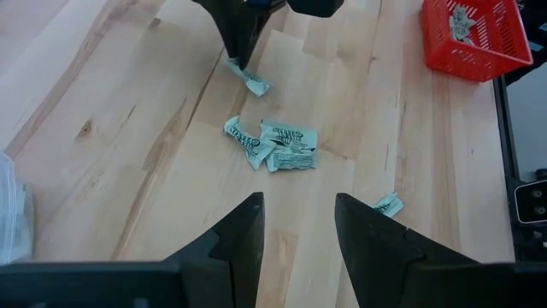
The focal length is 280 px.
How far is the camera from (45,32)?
0.281m

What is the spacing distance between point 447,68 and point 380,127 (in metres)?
0.143

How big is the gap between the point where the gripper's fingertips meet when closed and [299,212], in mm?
155

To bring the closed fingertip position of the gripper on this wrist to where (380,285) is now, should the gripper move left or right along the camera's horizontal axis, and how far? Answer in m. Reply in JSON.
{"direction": "right", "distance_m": 0.017}

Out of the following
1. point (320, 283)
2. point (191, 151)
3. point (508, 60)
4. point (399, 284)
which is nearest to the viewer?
point (399, 284)

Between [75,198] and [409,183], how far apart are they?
318mm

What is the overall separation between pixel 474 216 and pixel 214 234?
1.074 feet

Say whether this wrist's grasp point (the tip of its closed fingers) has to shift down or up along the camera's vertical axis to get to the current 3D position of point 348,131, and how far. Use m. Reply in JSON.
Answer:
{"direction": "up", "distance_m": 0.047}

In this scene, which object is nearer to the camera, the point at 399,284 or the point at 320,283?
the point at 399,284

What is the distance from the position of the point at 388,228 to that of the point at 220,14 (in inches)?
9.87

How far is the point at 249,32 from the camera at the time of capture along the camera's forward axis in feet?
0.868

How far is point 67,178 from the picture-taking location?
0.232 m

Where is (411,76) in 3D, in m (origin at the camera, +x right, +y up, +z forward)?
(0.178, 0.105, 0.362)

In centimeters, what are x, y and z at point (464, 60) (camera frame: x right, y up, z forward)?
(23.9, 12.2, 34.7)

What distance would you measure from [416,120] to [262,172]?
0.669 feet

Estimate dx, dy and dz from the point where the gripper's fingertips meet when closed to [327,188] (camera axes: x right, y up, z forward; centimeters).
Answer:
(4.2, -1.3, 16.6)

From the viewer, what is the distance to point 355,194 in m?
0.279

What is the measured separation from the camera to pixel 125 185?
0.784 feet

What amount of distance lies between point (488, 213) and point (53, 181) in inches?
16.90

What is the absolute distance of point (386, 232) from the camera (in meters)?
0.073

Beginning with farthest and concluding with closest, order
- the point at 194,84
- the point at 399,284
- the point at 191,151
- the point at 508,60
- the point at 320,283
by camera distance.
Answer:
the point at 508,60 → the point at 194,84 → the point at 191,151 → the point at 320,283 → the point at 399,284

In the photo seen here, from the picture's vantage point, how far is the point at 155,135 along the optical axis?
0.859 ft

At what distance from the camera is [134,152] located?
25.1 cm

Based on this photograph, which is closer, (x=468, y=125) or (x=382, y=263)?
(x=382, y=263)

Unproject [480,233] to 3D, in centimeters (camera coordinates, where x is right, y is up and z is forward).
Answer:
(21.8, -8.2, 29.1)

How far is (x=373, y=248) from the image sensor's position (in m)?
0.073

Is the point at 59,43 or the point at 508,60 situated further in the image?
the point at 508,60
